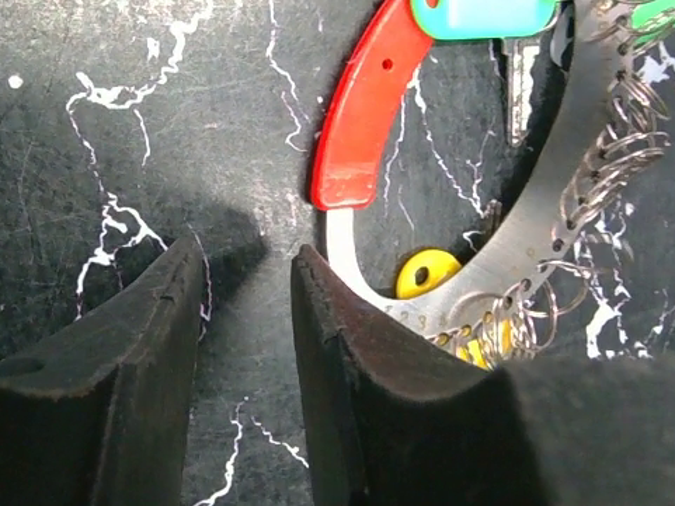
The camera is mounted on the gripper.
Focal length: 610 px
If this photo were flipped vertically, would the silver key near [522, 49] appear on the right or left side of the gripper?
A) left B) right
B) right
Which of the silver key near [522, 49] or the yellow key near [431, 267] leaves more empty space between itself and the top of the image?
A) the silver key B) the yellow key
B) the yellow key
